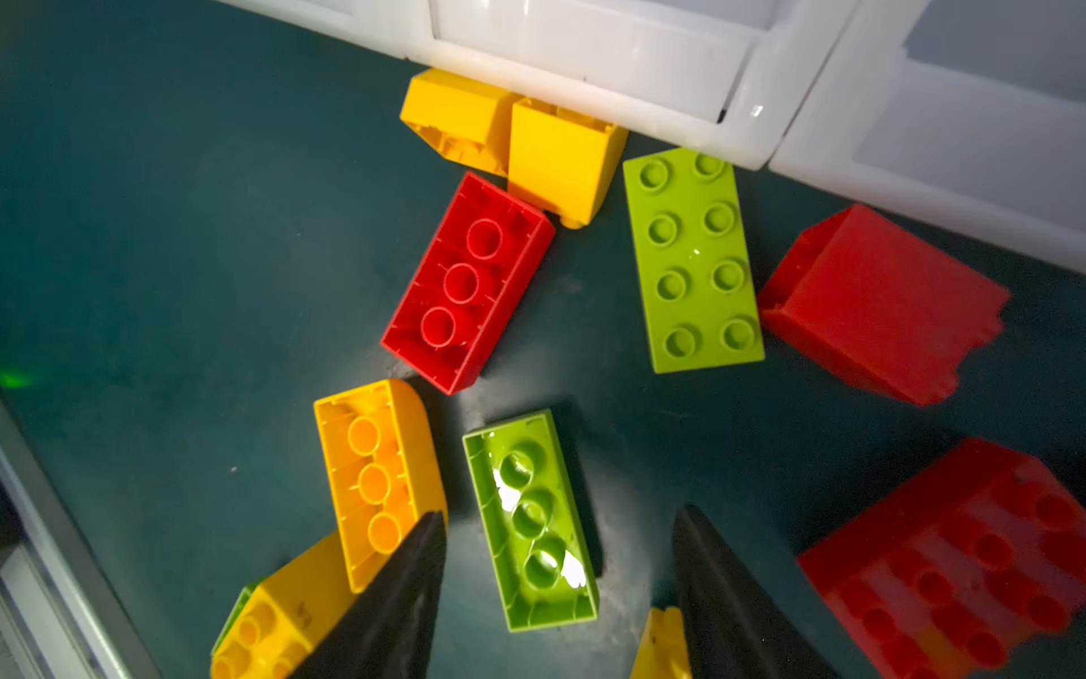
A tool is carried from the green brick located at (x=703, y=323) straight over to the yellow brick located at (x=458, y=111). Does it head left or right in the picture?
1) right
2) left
2
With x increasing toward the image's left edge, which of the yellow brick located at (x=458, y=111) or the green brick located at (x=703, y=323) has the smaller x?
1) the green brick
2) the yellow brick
1
